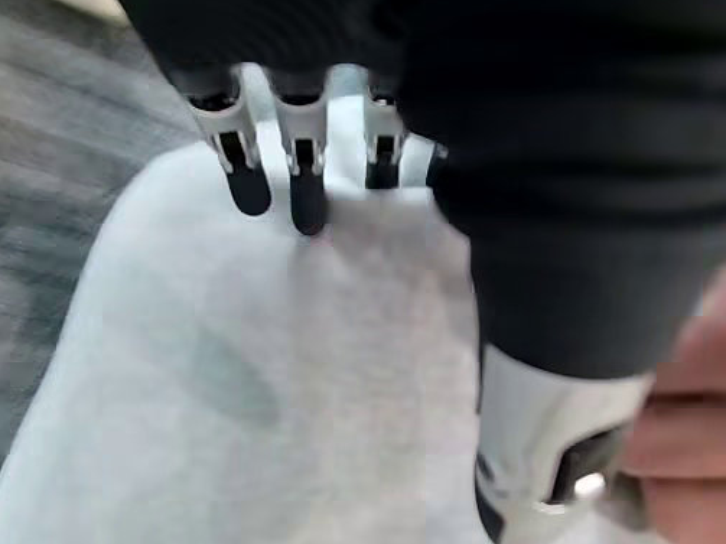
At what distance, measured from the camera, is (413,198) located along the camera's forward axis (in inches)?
6.82

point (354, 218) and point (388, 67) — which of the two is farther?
point (354, 218)

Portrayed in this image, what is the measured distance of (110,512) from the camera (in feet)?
0.44

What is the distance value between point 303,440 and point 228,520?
33 millimetres

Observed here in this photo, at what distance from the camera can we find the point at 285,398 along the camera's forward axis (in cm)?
14.7

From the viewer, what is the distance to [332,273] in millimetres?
168

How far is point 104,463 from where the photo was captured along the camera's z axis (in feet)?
0.45

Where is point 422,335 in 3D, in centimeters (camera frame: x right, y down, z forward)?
(2.2, 2.3, 15.9)

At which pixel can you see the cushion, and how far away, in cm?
[231,423], 14.2 cm

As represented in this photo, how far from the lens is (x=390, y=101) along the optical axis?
0.431 ft

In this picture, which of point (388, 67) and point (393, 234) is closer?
point (388, 67)

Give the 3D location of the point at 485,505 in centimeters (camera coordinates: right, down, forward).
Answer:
(2.6, 5.0, 9.2)

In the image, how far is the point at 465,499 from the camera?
139 mm

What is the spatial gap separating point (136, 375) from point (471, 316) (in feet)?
0.40

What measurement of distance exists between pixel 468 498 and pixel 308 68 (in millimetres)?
133

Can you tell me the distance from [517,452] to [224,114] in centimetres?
11.7

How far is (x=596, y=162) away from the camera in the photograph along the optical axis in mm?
57

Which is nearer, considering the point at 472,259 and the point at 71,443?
the point at 472,259
